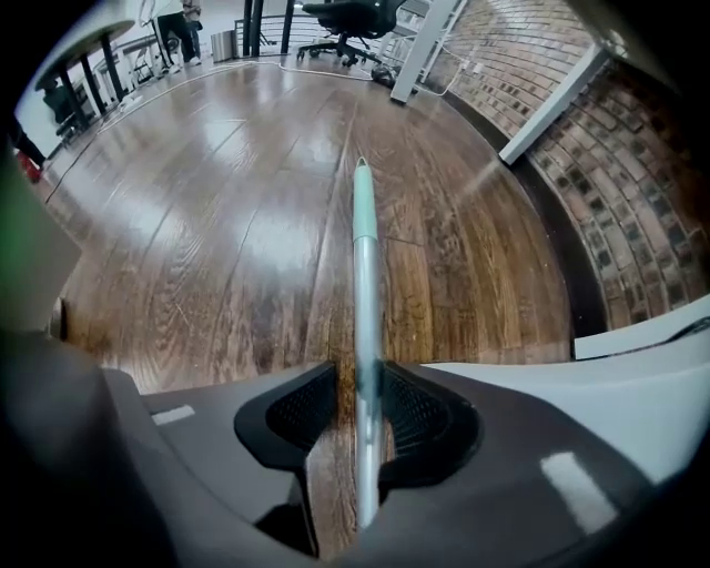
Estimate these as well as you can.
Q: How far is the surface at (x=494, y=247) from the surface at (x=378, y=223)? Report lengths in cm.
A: 18.5 cm.
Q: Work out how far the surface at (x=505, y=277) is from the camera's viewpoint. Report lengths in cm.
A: 18.9 cm.
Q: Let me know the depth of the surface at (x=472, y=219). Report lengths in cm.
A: 21.1 cm.
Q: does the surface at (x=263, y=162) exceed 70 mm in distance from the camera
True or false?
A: True.
